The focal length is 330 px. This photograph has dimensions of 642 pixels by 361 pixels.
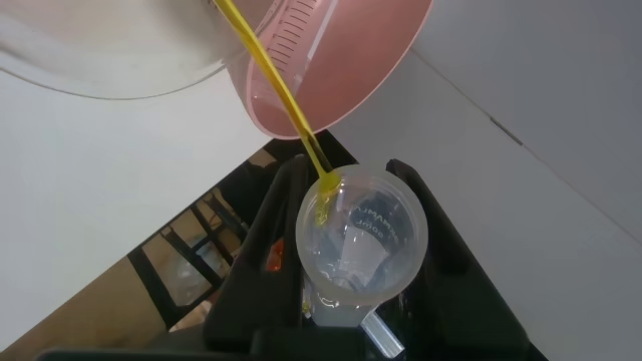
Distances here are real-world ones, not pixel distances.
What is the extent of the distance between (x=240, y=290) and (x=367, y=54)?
23.3 cm

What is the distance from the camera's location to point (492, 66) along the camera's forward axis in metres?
0.31

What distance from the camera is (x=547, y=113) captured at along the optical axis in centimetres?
29.4

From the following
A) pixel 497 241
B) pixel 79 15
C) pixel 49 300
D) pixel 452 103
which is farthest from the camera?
pixel 497 241

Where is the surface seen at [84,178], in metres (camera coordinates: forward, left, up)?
(0.236, 0.171, 0.004)

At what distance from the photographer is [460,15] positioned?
0.30m

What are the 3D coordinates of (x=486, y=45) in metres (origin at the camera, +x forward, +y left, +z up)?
(0.300, -0.156, 0.129)

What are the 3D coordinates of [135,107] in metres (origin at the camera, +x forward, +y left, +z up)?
(0.220, 0.124, 0.052)

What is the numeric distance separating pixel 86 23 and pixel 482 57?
0.32m

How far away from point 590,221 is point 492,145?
12.5 centimetres

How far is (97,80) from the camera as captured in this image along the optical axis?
0.19m

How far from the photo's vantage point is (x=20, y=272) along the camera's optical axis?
26.4cm

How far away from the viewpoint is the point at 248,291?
0.236 ft

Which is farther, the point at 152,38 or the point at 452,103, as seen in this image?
the point at 452,103

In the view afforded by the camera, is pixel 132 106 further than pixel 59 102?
Yes

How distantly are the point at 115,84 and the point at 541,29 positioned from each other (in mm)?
301

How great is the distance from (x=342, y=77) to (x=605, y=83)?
0.19m

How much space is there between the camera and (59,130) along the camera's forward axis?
19.5 cm

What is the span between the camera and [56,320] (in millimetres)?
1230

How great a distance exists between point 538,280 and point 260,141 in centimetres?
37.9

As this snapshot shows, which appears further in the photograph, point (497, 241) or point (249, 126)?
point (497, 241)

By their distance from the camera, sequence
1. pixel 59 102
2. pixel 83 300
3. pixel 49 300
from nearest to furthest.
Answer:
1. pixel 59 102
2. pixel 49 300
3. pixel 83 300

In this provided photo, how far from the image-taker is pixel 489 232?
0.43 m
